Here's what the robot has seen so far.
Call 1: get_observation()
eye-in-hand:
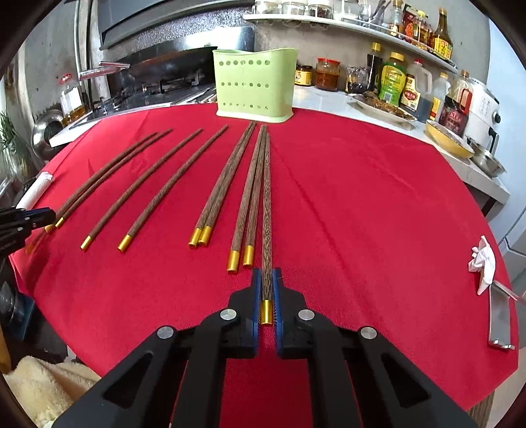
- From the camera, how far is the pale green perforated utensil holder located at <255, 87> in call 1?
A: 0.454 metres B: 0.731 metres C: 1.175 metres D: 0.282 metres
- D
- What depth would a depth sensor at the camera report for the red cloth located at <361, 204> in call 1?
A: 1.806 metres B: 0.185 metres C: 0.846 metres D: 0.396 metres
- B
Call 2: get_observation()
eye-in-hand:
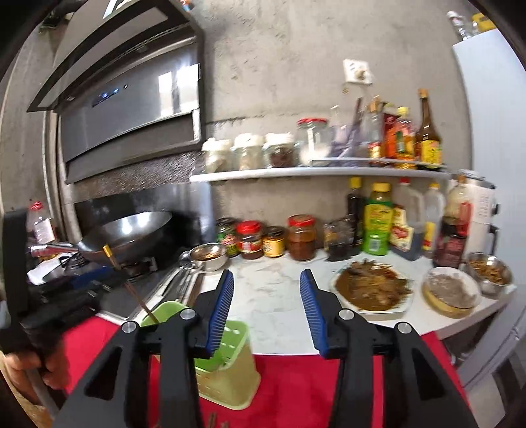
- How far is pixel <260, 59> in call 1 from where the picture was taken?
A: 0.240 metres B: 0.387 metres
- A
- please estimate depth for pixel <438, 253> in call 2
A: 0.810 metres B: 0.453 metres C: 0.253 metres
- B
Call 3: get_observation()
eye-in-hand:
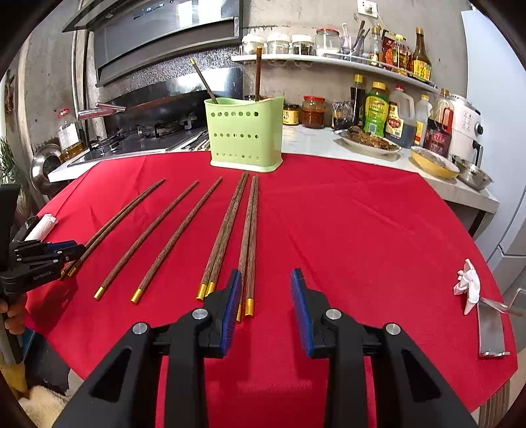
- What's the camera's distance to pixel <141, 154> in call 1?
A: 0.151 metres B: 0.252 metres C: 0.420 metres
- B
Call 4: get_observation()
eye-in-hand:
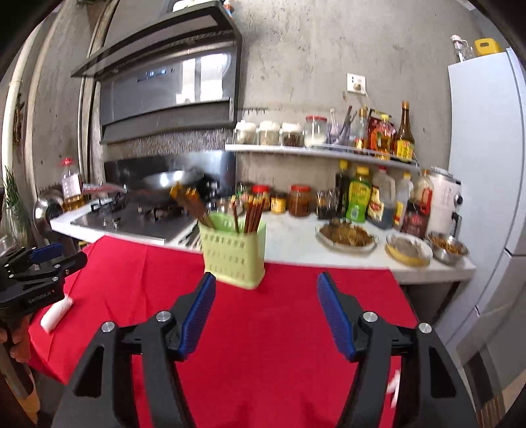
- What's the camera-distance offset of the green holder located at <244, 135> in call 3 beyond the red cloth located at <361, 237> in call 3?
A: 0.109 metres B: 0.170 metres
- A
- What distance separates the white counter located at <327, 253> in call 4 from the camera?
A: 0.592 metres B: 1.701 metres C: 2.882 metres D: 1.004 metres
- A
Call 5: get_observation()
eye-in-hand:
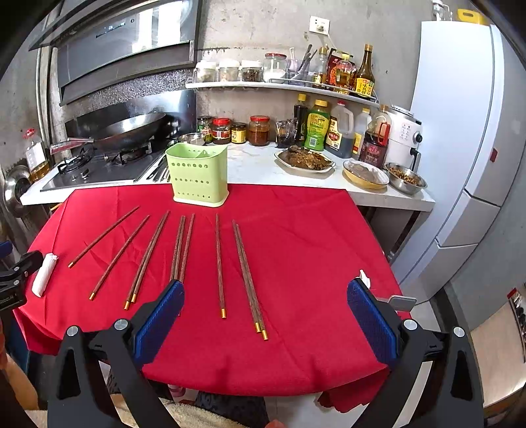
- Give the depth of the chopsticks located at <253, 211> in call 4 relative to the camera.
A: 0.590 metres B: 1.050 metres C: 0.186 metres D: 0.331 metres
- D
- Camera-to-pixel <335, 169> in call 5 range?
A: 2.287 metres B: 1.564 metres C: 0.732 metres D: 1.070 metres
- C
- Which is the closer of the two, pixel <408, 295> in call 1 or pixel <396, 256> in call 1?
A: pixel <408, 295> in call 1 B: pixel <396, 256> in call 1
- A
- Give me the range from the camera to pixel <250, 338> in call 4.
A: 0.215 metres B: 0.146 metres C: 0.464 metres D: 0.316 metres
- D
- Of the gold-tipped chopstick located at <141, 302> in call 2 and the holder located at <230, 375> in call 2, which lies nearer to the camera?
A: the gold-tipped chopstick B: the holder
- B
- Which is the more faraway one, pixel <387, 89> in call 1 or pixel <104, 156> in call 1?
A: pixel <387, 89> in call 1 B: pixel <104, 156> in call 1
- A
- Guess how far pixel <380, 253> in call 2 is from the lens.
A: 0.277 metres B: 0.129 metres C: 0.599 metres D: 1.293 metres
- C
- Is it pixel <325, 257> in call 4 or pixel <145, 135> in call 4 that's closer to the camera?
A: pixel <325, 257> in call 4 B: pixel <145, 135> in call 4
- A
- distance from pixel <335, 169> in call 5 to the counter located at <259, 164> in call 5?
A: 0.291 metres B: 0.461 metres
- A
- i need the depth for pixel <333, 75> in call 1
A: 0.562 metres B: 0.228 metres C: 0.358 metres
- A
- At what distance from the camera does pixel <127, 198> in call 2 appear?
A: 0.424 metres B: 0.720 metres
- B
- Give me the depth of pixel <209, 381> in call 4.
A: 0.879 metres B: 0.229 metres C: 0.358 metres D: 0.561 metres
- B
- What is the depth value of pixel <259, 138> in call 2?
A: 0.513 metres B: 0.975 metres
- A
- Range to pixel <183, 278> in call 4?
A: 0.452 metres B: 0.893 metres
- A
